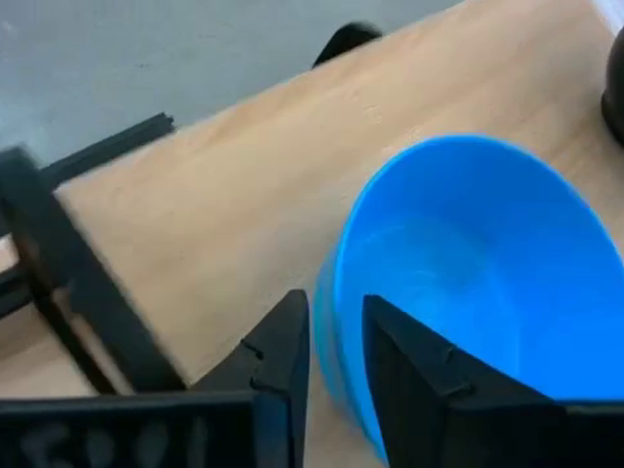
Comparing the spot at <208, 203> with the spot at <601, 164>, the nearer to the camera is the spot at <208, 203>.
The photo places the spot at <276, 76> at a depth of 141.3 cm.
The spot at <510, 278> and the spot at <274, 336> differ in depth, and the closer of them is the spot at <274, 336>.
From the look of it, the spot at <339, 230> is 16.8 cm from the camera.
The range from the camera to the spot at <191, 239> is 14.7 cm.
